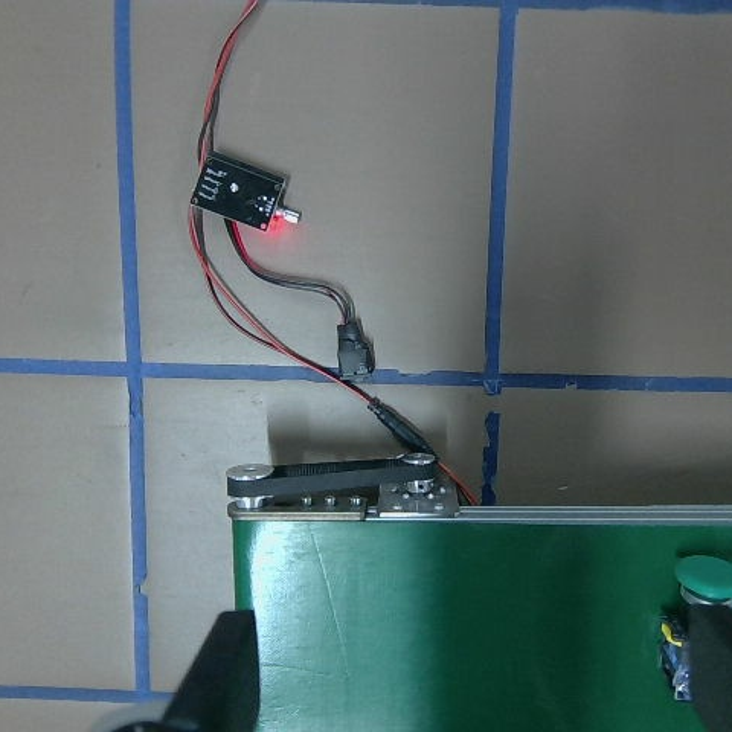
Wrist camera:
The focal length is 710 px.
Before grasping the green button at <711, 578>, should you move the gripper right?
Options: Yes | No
Yes
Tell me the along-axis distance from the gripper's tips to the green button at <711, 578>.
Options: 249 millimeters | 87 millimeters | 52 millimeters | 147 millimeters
249 millimeters
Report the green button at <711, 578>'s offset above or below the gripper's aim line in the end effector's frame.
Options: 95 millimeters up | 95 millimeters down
95 millimeters down
